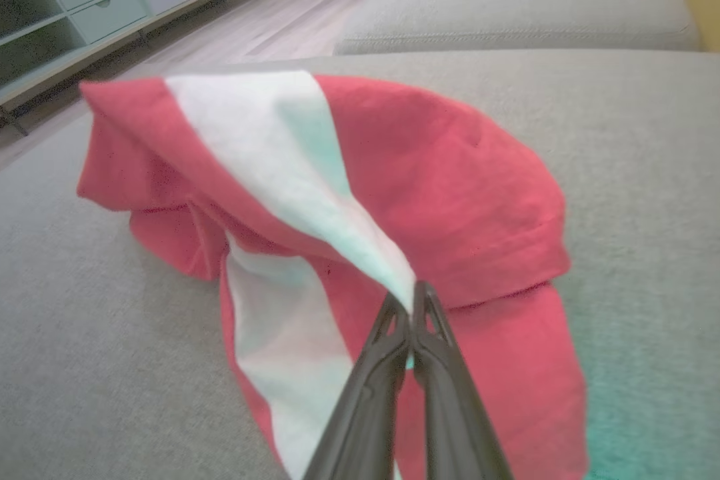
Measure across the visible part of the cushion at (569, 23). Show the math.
Real size ≈ 50.8 cm
Opposite edges: (345, 27), (693, 22)
Size in the image = √((693 − 345)² + (27 − 22)²) = 348 px
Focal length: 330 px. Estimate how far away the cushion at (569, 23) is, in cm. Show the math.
Depth = focal length × real size / size in the image = 330 × 50.8 / 348 = 48.2 cm
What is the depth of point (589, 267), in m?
0.14
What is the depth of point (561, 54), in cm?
27.8
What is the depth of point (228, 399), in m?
0.14
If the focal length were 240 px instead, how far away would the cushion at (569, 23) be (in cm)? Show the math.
Depth = focal length × real size / size in the image = 240 × 50.8 / 348 = 35.0 cm
